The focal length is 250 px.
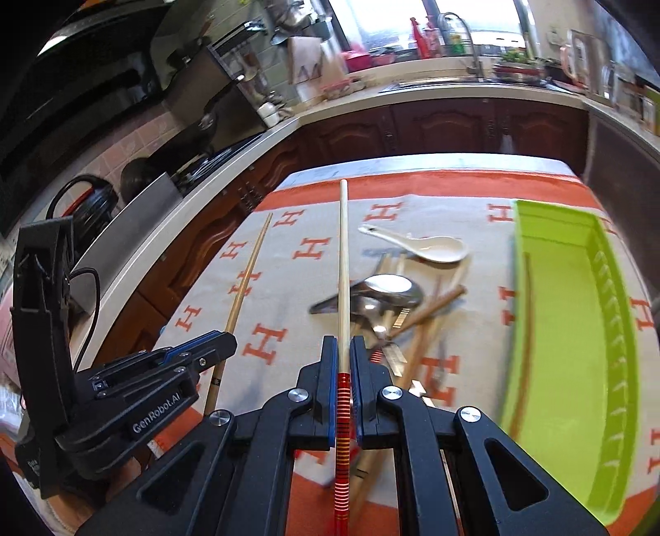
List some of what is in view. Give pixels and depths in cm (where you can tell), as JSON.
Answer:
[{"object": "green tray", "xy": [569, 313]}, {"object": "pale chopstick", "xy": [343, 264]}, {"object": "white ceramic spoon", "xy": [429, 247], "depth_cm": 27.1}]

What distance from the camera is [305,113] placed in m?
0.82

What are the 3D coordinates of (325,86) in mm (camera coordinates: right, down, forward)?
(-78, -983, 979)

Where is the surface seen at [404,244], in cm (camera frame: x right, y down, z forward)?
(7.1, -4.4, 27.6)

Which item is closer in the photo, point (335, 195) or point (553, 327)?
point (553, 327)

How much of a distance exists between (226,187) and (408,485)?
2.255ft

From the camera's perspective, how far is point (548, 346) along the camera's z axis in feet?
0.52

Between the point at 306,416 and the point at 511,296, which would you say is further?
the point at 511,296

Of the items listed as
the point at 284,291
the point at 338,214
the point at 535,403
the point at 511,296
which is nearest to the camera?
the point at 535,403

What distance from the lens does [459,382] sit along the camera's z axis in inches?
6.84

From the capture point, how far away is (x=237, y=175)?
0.61 meters

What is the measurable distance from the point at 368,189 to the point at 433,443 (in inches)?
16.44

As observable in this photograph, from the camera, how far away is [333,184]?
0.48 metres

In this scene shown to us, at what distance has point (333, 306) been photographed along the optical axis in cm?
26.3

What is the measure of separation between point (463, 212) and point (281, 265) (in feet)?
0.86

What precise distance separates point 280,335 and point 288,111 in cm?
102.4

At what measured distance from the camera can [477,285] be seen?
0.742 ft

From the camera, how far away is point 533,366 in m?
0.15
